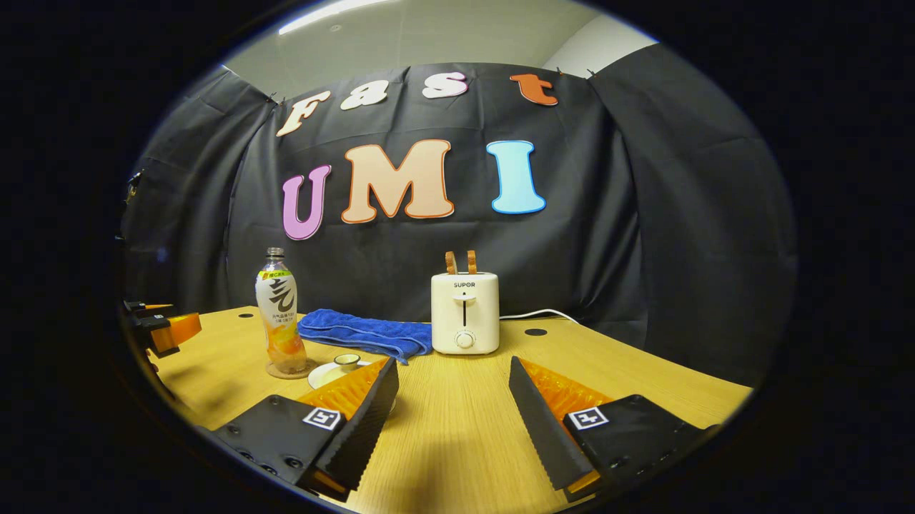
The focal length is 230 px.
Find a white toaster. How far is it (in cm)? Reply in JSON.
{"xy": [465, 291], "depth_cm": 41.6}
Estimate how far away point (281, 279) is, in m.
0.278
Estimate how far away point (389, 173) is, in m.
0.795
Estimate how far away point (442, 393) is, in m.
0.277
